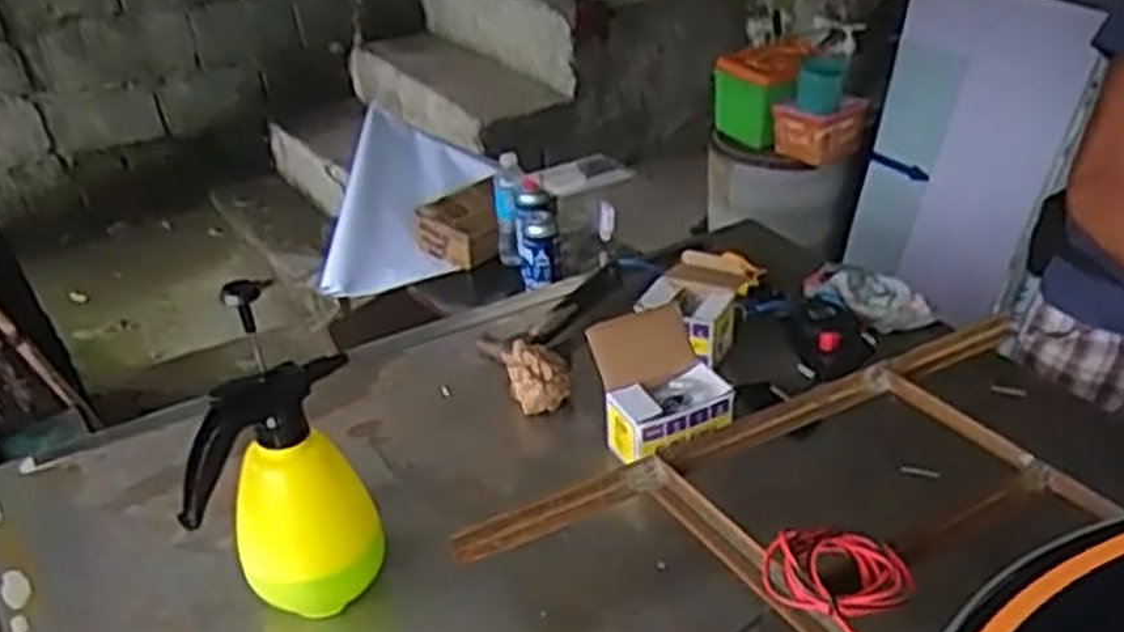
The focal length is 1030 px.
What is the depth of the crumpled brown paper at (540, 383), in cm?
131.2
